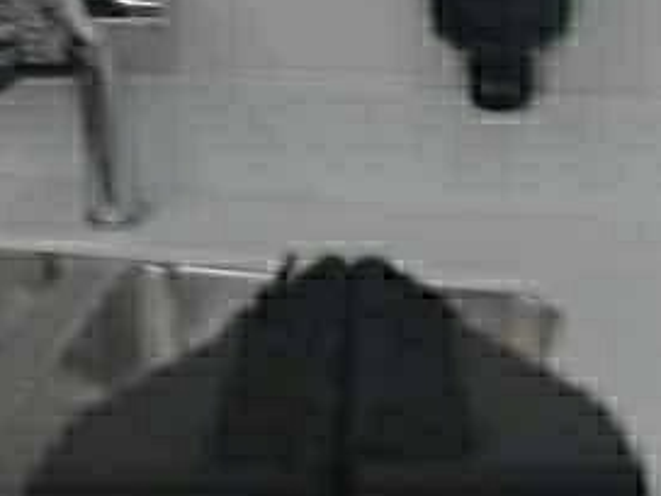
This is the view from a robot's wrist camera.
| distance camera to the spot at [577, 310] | 102 centimeters |
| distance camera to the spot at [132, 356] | 114 centimeters |
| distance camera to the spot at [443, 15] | 100 centimeters |
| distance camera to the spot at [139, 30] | 117 centimeters |
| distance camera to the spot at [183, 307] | 113 centimeters |
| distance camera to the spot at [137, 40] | 117 centimeters |
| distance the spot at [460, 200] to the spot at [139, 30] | 27 centimeters |
